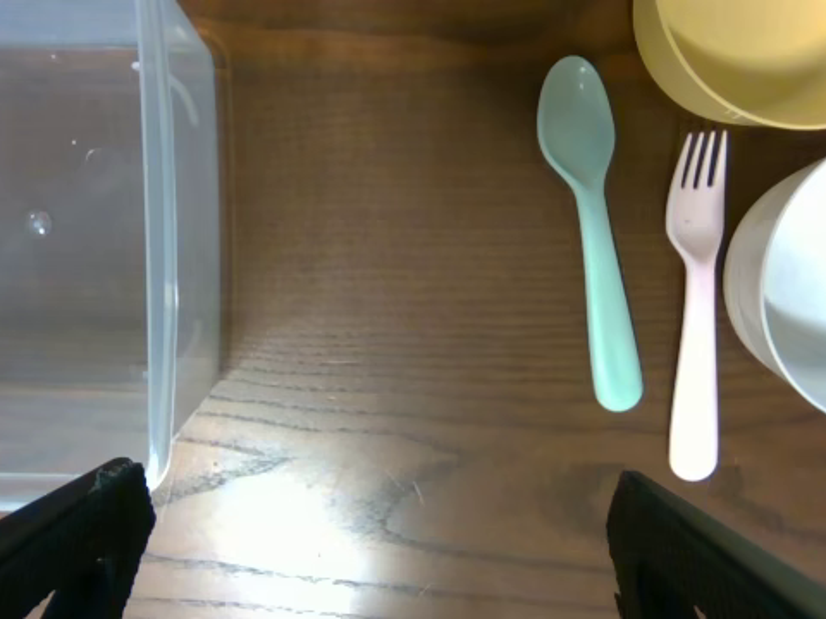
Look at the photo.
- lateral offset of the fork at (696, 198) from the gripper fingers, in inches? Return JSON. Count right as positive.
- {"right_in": 5.7}
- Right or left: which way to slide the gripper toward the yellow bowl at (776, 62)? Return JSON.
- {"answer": "right"}
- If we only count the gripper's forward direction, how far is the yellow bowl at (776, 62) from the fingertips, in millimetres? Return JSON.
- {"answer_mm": 197}
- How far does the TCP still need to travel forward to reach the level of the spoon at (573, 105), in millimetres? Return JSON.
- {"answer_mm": 186}
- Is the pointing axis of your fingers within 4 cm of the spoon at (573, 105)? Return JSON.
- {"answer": false}
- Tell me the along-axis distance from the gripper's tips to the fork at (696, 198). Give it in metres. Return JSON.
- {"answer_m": 0.176}
